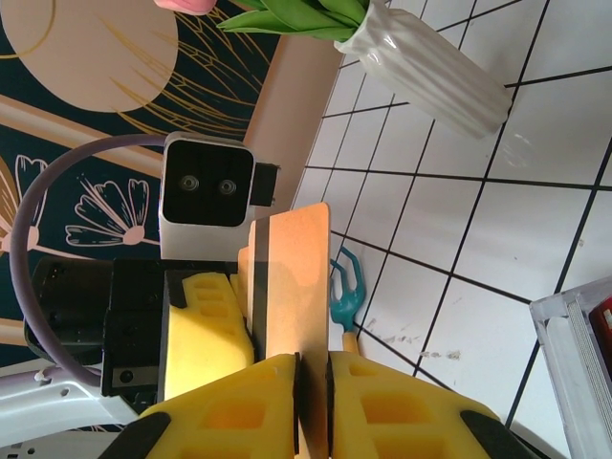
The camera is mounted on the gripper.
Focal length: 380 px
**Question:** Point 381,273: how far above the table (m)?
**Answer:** 0.000 metres.

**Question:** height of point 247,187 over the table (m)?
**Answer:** 0.252 metres.

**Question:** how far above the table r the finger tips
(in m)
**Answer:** 0.258 metres.

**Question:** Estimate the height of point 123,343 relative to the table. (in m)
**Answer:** 0.286 metres.

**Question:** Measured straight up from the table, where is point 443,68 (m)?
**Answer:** 0.097 metres.

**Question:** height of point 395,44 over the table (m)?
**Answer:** 0.150 metres.

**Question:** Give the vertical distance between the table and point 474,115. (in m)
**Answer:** 0.036 metres.

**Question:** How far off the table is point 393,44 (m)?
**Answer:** 0.152 metres.

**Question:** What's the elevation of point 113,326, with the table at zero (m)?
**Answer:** 0.293 metres.

